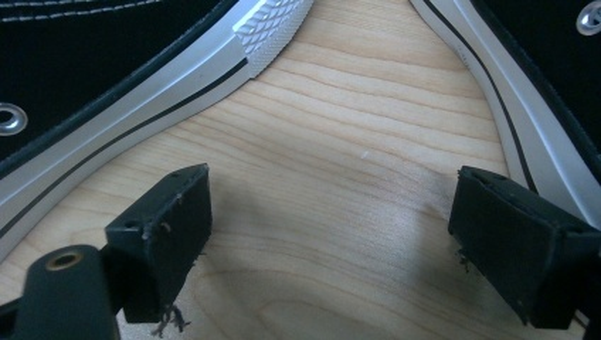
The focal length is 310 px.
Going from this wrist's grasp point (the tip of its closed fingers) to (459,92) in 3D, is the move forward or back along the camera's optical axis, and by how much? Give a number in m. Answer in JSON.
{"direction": "forward", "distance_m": 0.018}

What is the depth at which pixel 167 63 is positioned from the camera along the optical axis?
9.7 centimetres

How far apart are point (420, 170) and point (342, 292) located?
52 mm

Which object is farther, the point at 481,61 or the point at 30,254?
the point at 481,61

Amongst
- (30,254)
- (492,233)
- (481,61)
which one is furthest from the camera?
(481,61)

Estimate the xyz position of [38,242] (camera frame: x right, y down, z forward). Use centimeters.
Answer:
(-8.7, 2.4, 10.2)

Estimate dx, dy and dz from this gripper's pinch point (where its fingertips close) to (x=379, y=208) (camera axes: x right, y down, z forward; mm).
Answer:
(19, 7, -5)

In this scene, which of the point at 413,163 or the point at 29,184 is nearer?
the point at 29,184

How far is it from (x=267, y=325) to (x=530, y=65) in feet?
0.366

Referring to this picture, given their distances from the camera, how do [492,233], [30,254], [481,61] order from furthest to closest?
[481,61] > [30,254] > [492,233]

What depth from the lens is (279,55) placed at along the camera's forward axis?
0.141m

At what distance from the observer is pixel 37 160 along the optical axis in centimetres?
8.4

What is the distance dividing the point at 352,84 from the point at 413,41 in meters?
0.041

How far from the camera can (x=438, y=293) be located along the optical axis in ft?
0.309

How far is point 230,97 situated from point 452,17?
0.099 metres

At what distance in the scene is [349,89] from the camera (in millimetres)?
131

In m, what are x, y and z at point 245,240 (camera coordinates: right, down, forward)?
(-0.018, 0.023, 0.102)

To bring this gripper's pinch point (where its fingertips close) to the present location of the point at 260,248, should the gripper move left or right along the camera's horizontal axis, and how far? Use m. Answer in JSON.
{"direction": "left", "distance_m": 0.022}

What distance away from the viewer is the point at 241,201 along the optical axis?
0.356 feet

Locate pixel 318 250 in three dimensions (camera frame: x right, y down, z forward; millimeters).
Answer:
(6, 26, 101)

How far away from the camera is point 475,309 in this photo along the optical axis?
0.092 meters

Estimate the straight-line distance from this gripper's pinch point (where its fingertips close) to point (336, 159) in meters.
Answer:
0.012

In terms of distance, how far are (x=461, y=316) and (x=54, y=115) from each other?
0.128 meters

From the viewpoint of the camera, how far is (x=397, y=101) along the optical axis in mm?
128

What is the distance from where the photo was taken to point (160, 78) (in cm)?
9.8
